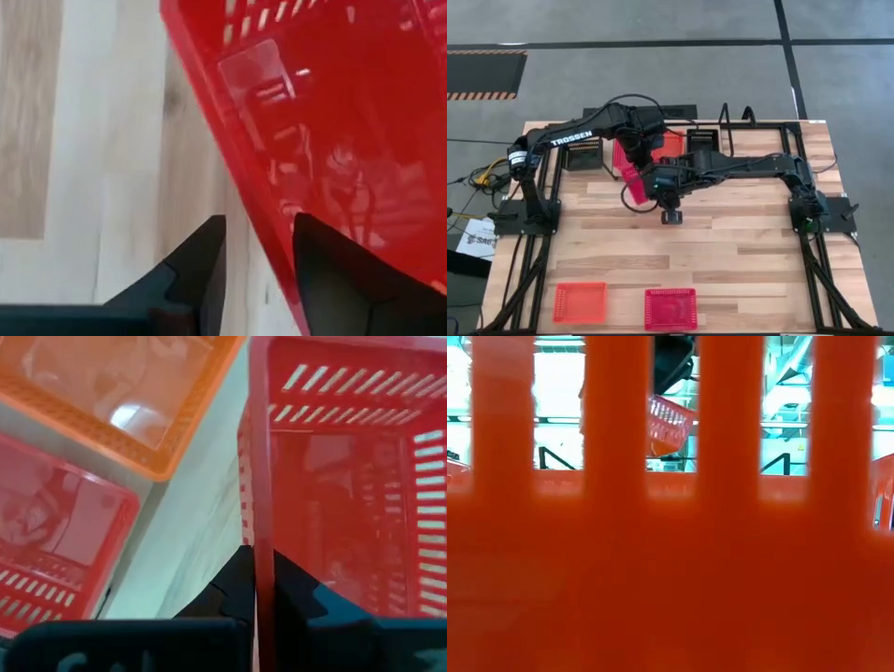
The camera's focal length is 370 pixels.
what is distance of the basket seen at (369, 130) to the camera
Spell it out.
eighteen centimetres
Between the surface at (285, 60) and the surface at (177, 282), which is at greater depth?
the surface at (285, 60)
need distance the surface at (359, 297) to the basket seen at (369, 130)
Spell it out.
thirteen centimetres
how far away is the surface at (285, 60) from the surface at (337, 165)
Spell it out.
six centimetres
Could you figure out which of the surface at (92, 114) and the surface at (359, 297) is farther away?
the surface at (92, 114)
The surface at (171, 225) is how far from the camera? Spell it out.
thirty-one centimetres
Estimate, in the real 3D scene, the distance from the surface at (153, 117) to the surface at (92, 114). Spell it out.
five centimetres
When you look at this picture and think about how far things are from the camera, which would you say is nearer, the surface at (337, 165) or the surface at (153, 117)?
the surface at (337, 165)
